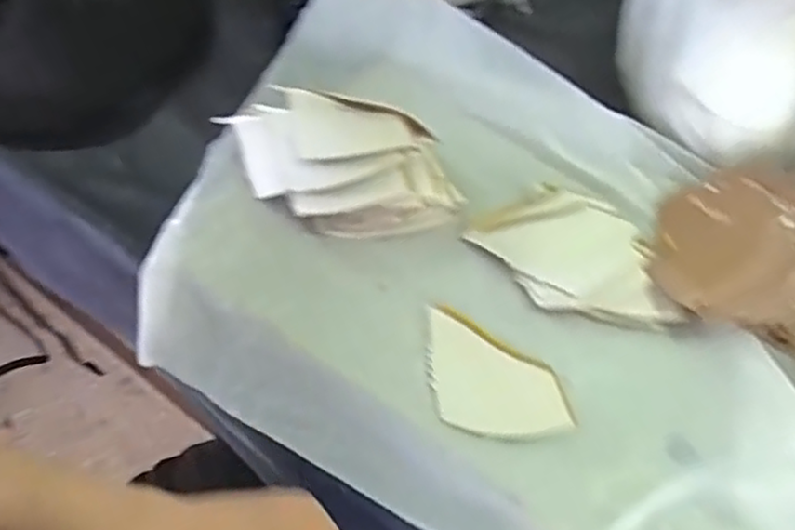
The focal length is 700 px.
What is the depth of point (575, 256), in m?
0.45
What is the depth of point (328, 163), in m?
0.47
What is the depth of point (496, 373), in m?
0.42
